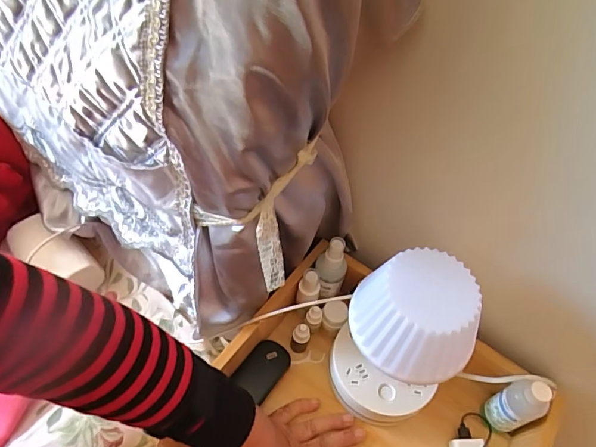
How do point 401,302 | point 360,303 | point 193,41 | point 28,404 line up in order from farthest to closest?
point 28,404
point 360,303
point 401,302
point 193,41

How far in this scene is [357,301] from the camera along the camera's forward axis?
409 millimetres

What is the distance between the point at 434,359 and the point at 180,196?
0.908ft

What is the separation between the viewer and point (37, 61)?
438 mm

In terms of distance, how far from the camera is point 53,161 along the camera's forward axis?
1.858 ft

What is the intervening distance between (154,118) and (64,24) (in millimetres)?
137

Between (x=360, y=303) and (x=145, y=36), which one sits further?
(x=360, y=303)

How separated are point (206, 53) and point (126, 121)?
135mm

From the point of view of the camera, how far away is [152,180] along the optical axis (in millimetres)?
428

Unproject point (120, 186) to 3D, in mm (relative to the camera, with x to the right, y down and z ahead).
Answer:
(-196, -41, 476)

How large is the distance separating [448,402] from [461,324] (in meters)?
0.234

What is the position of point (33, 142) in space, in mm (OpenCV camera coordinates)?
(-347, -106, 566)

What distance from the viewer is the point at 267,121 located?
316mm

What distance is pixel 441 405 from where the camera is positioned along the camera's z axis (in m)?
0.526

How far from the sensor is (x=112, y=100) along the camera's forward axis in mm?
371

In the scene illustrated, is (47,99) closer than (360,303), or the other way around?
(360,303)

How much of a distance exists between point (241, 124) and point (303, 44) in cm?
7.2

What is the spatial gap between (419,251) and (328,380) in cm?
23.7

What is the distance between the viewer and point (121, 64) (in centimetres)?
32.7

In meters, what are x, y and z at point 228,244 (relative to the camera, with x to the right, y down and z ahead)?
(-0.068, 0.020, 0.421)

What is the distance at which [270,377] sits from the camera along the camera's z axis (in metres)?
0.522

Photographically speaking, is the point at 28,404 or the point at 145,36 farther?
the point at 28,404

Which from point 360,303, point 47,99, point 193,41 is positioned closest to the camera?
point 193,41
